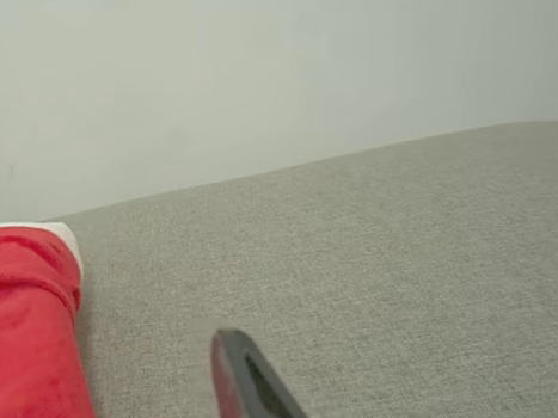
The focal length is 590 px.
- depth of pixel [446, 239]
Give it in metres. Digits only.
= 0.344
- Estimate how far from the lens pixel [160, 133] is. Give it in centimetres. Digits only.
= 63.8
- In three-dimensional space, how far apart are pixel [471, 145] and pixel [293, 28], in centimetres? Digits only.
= 22.9
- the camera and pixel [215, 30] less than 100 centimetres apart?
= yep
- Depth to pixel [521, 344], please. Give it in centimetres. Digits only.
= 26.0
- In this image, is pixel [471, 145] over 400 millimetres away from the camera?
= yep
